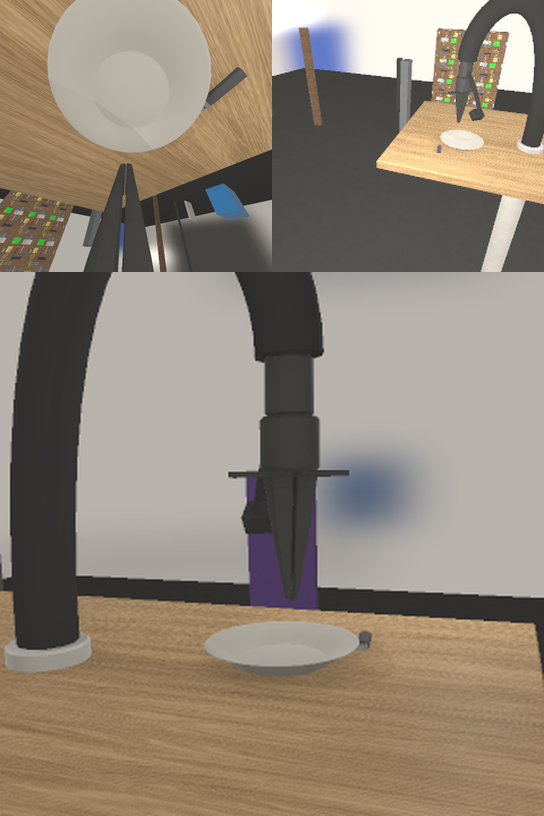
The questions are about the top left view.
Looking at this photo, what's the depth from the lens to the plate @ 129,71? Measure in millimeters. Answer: 117 mm
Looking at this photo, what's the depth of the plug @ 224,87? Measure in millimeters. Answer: 121 mm
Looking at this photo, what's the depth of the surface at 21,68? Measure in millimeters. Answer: 119 mm
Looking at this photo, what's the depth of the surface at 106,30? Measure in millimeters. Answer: 90 mm
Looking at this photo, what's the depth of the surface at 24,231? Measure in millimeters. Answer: 1138 mm
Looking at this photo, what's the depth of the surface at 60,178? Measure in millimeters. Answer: 276 mm
